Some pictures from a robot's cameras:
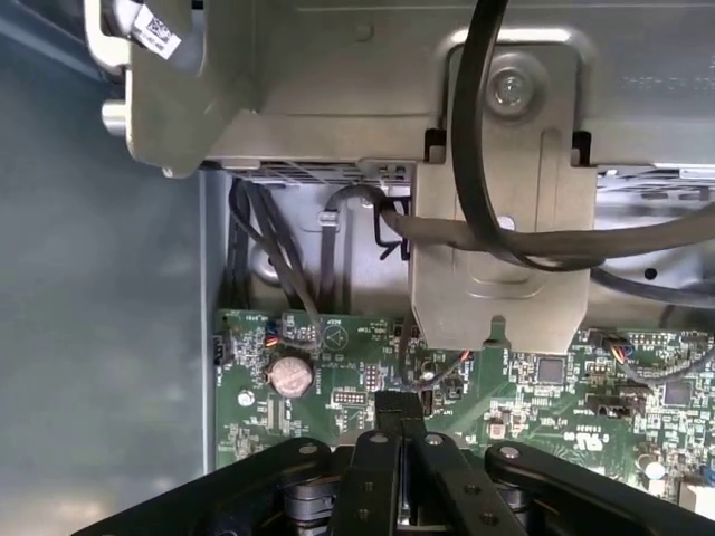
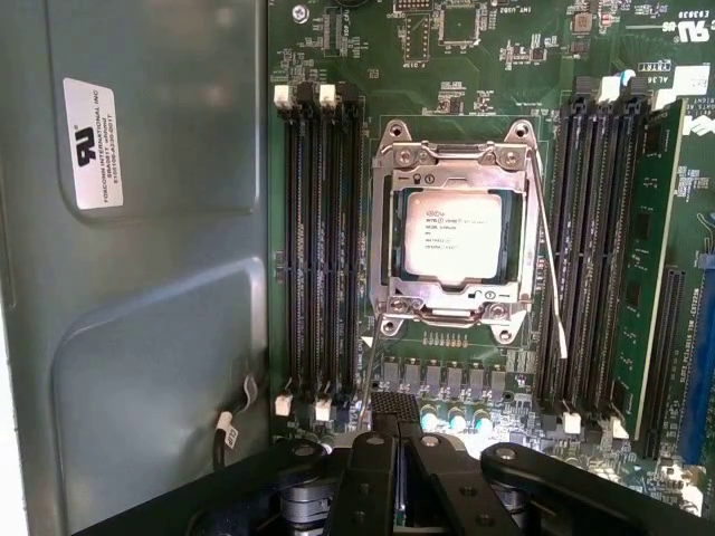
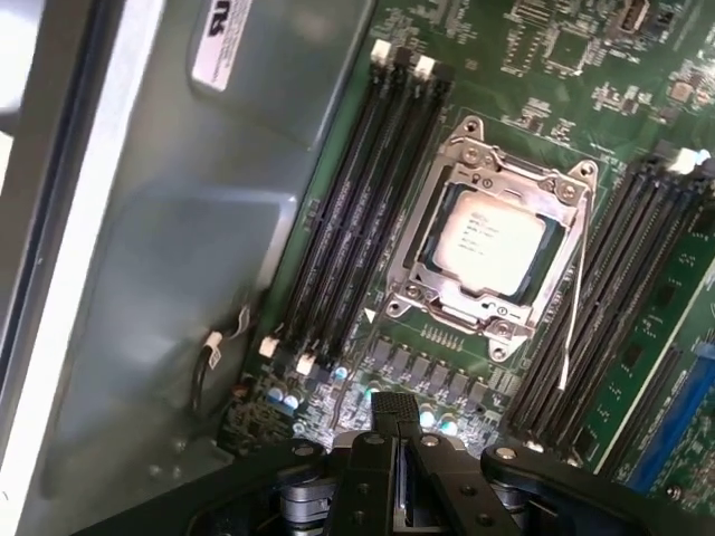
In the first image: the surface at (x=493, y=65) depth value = 11.8 centimetres.
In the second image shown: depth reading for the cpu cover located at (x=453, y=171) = 19.6 centimetres.
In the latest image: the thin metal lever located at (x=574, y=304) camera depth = 20.6 centimetres.
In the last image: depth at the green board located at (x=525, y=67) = 19.8 centimetres.
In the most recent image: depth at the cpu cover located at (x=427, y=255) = 21.3 centimetres.
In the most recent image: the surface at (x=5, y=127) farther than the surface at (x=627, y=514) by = 17.5 centimetres.
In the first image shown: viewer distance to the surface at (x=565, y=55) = 11.6 centimetres.
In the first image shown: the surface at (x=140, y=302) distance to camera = 15.4 centimetres.
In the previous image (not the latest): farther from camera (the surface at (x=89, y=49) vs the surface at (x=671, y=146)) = The surface at (x=671, y=146).
